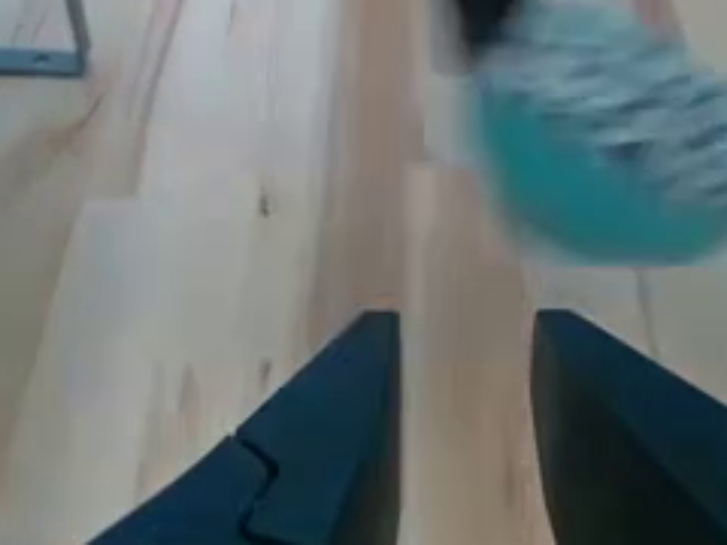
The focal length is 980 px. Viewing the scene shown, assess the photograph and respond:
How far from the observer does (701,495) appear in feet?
0.217

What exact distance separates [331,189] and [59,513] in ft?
0.523

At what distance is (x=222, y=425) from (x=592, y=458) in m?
0.260

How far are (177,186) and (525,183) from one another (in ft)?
0.508

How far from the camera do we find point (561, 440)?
0.306 feet

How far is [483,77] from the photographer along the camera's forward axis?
11.97 inches

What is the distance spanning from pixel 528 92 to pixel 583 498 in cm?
21.5

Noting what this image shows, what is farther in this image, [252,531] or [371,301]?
[371,301]

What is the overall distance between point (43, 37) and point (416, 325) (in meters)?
0.223

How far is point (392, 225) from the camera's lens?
1.272 ft

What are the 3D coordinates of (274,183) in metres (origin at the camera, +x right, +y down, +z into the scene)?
(-0.036, -0.037, 0.398)

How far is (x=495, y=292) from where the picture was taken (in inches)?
14.59

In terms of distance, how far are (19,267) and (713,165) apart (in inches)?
9.79

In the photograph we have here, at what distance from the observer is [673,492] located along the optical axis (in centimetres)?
6.8

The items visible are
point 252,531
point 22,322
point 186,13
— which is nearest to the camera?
point 252,531

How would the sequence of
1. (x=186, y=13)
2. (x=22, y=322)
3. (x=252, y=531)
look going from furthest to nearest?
(x=186, y=13), (x=22, y=322), (x=252, y=531)

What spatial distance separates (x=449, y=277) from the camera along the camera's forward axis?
1.226 feet

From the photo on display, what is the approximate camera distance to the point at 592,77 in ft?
0.901

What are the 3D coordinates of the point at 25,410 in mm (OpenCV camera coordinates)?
(-113, 45, 334)

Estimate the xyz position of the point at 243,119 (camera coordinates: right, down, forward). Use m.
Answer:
(-0.051, -0.066, 0.419)

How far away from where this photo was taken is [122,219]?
0.383 metres

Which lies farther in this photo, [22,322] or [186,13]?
[186,13]
